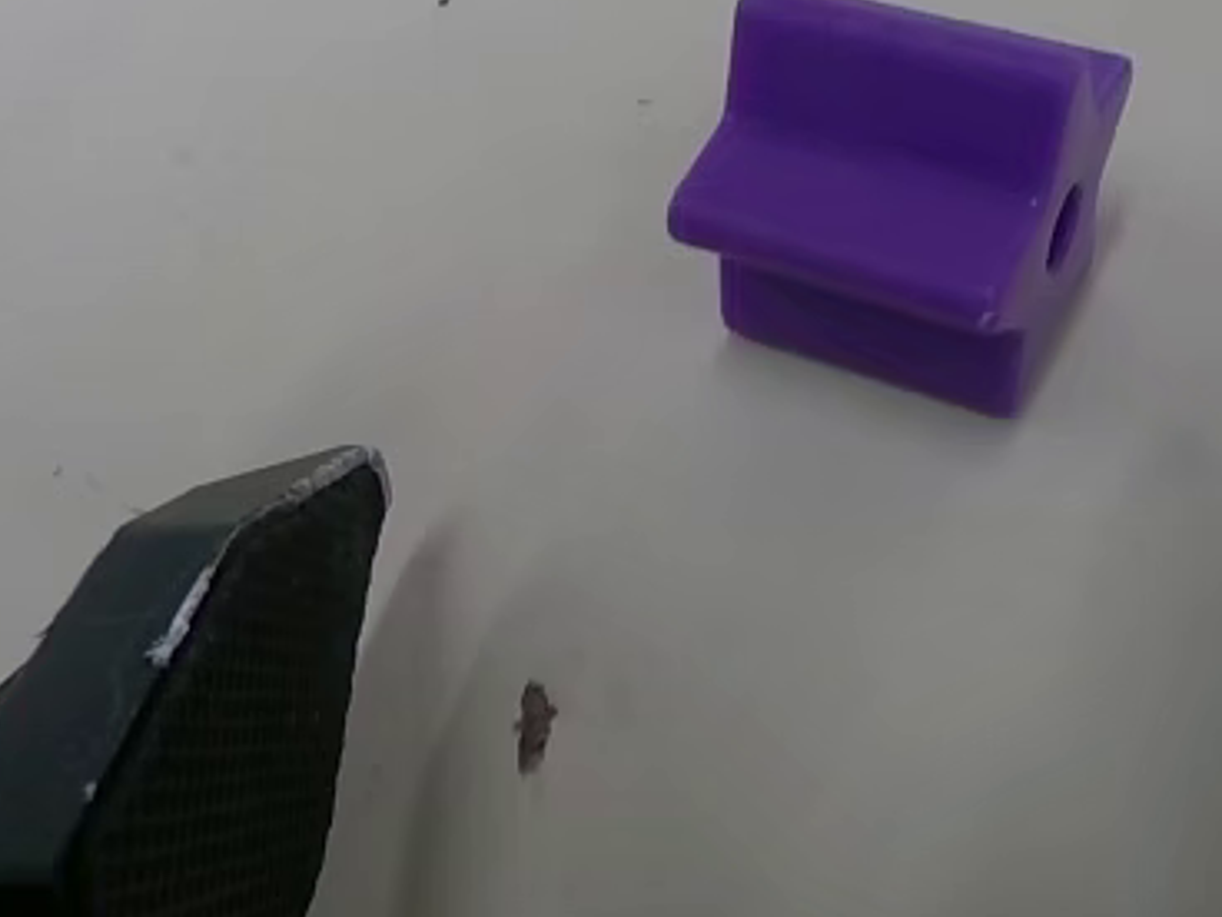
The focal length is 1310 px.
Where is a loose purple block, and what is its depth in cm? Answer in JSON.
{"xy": [908, 201], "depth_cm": 10.2}
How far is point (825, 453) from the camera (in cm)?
11.4
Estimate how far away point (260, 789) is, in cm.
7.7
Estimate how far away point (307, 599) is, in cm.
8.5
